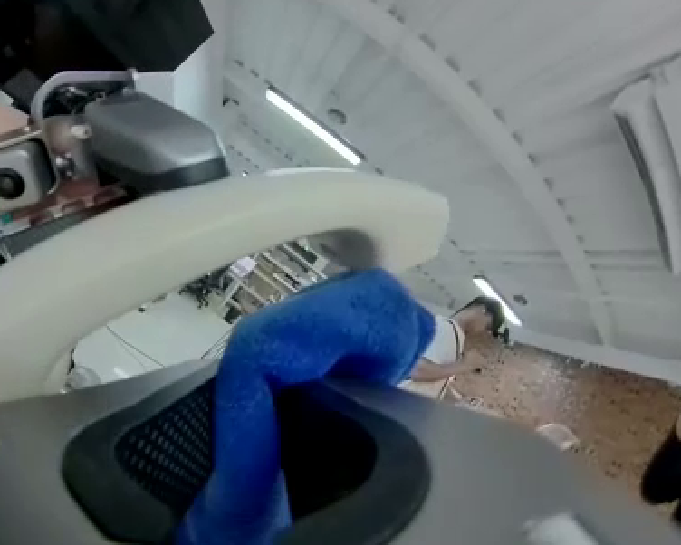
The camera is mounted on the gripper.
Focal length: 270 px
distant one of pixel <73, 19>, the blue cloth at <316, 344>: pixel <73, 19>
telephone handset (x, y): telephone handset not visible
